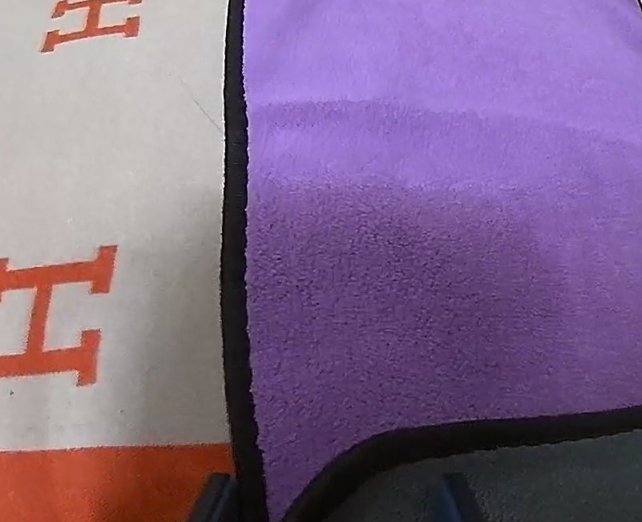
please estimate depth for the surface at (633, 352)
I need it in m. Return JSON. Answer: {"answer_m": 0.148}
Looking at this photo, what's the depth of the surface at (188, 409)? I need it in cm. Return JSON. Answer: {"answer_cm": 12.7}
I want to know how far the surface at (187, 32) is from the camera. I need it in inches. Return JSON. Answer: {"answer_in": 7.6}
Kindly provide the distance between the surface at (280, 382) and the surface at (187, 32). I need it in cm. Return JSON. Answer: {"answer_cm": 15.6}
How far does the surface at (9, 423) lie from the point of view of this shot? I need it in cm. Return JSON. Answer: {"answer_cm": 11.8}
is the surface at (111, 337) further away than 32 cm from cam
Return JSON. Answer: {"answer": false}
